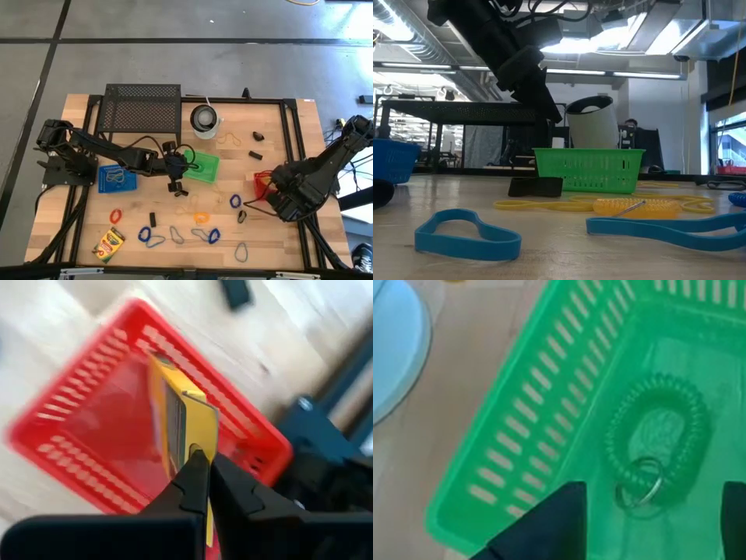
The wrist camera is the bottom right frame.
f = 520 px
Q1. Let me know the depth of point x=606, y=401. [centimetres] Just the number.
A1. 23.1

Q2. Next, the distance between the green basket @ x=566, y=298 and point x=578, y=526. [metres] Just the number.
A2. 0.133

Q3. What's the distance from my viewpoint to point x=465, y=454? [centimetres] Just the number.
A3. 18.1

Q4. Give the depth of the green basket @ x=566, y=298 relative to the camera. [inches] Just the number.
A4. 8.0

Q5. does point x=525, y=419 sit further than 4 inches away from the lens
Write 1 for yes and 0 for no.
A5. 1

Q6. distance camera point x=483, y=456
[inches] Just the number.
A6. 7.4

